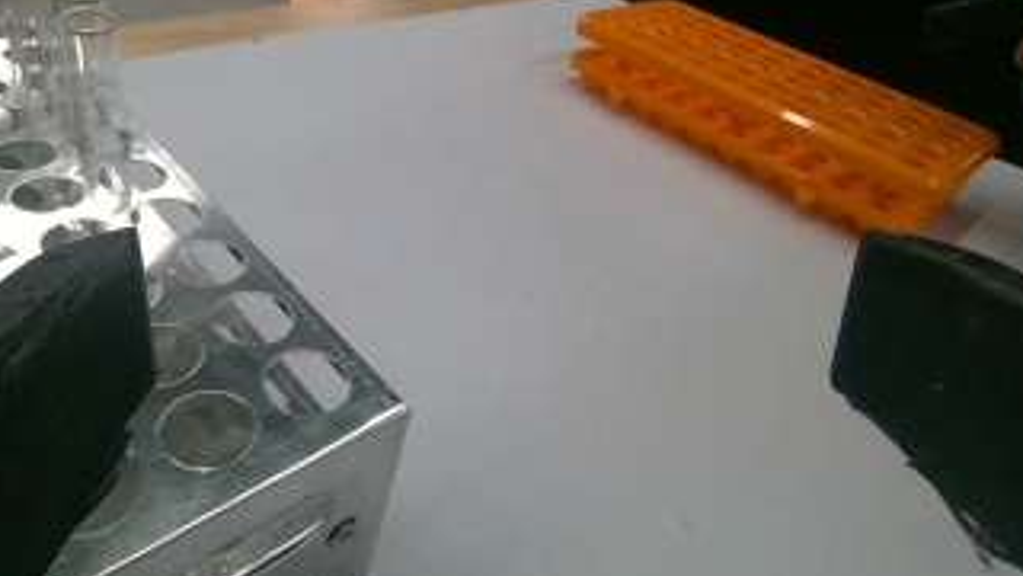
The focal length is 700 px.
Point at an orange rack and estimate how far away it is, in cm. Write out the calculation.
Pixel: (858, 152)
Edges: (597, 46), (954, 194)
Apparent span = √((954 - 597)² + (194 - 46)²) = 386 px
True span ≈ 22.2 cm
Distance from the camera = focal length × true span / apparent span = 700 × 22.2 / 386 = 40.3 cm
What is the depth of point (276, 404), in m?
0.150
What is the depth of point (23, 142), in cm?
21.2
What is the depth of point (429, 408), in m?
0.247
